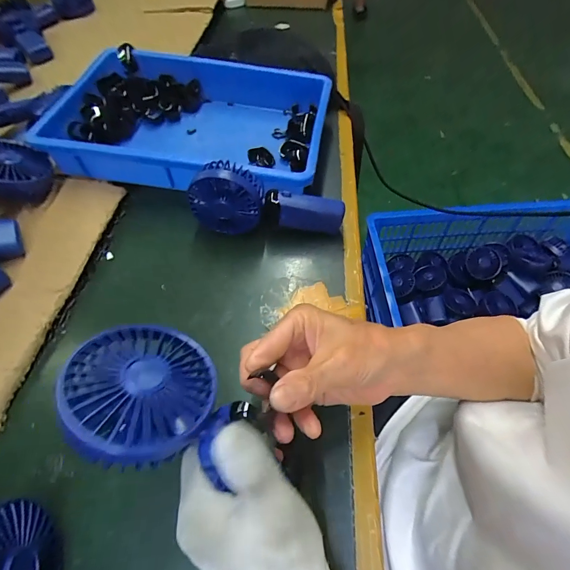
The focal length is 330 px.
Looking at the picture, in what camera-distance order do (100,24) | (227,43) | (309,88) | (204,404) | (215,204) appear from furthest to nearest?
(100,24) > (227,43) > (309,88) > (215,204) > (204,404)

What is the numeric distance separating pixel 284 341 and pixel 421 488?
22.7 cm

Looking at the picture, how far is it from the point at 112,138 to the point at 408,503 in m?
0.59

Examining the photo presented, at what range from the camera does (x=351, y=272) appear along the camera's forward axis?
390 mm

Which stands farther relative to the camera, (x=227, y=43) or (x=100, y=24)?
(x=100, y=24)

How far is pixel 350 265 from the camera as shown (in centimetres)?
39.7

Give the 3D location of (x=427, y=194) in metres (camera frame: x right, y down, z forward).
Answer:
(0.679, -0.431, 1.592)

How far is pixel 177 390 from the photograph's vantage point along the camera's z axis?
204mm

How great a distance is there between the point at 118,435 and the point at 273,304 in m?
0.22

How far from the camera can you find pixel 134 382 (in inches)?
7.74

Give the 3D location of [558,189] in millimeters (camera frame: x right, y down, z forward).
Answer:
(1316, -461, 1605)

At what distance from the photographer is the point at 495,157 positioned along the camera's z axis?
167.5 cm

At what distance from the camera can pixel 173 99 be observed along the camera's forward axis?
53.9cm

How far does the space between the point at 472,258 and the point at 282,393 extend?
33.89 inches

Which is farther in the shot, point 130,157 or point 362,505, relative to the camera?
point 130,157

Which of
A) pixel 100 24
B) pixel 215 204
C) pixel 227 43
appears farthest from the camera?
pixel 100 24

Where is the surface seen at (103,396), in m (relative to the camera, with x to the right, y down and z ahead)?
(-0.101, 0.062, 0.185)

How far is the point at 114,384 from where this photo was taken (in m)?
0.19

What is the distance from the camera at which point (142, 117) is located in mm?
516

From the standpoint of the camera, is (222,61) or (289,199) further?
(222,61)

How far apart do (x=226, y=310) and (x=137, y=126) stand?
342 millimetres

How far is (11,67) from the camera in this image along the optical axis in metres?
0.59

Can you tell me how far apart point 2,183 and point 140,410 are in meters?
0.38
